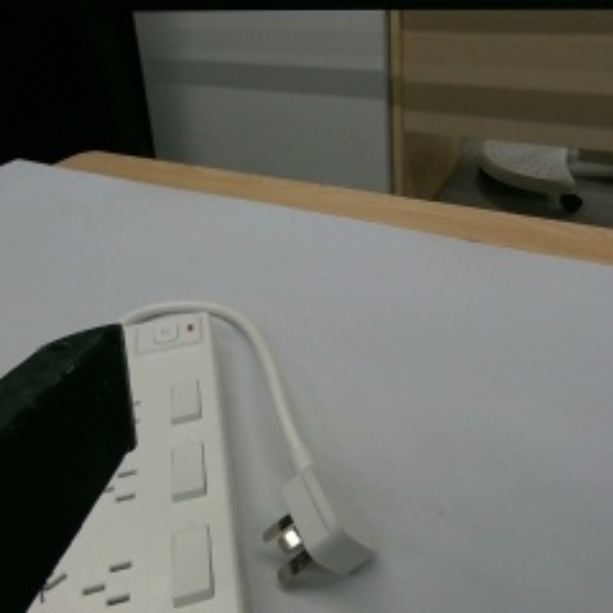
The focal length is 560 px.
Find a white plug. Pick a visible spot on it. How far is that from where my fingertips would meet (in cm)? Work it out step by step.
Where the fingertips would meet: pixel (380, 338), depth ≈ 11.2 cm
White plug: pixel (320, 532), depth ≈ 20.3 cm
Ahead = object depth − fingertip depth = 20.3 − 11.2 = 9.1 cm
Right of the fingertips ≈ -1.5 cm
Down from the fingertips ≈ 7.7 cm
Total distance = √(ahead² + right² + down²) = √(9.1² + (-1.5)² + 7.7²) = 12.0 cm
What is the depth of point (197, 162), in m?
1.802
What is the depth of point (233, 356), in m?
0.338
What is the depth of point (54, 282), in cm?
42.6
